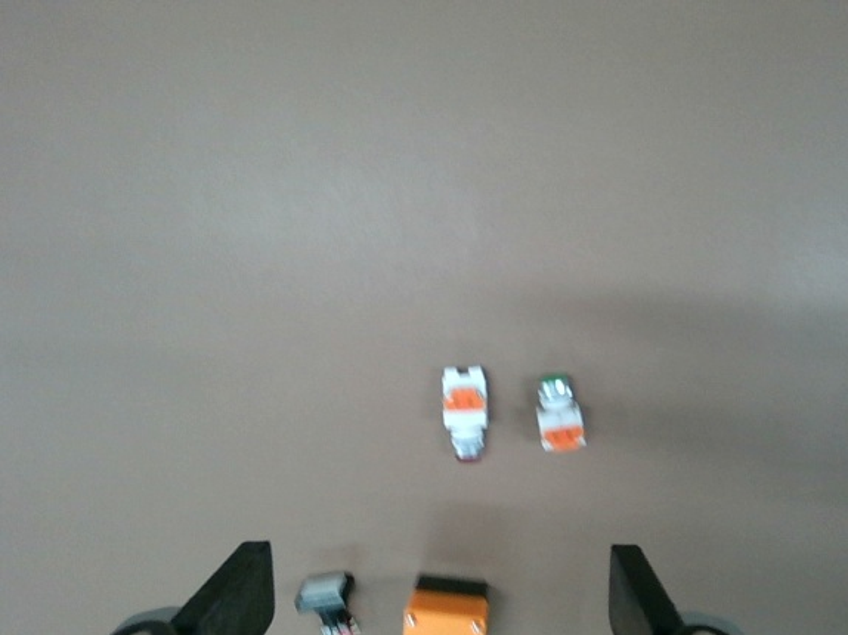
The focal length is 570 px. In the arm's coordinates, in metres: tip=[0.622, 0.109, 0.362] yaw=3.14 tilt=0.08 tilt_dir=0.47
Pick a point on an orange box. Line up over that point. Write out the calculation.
Orange box: at (448, 609)
Where the gripper would land: (494, 378)
Error right in the picture ≈ -0.043 m
Error up in the picture ≈ -0.202 m
Picture right, in the arm's axes = (cos(yaw), sin(yaw)) = (cos(3.14), sin(3.14)) = (-1.000, 0.002)
Picture up, in the arm's axes = (-sin(yaw), cos(yaw)) = (-0.002, -1.000)
Move = error right × picture right + error up × picture up = -0.043 × (-1.000, 0.002) + (-0.202) × (-0.002, -1.000) = (0.043, 0.202) m
New position = tip + move = (0.622, 0.109) + (0.043, 0.202) = (0.665, 0.311) m
Length of the move = √(0.043² + 0.202²) = 0.207 m
Lined up before the move (within 0.02 m)? 0.207 ≥ 0.02, so no
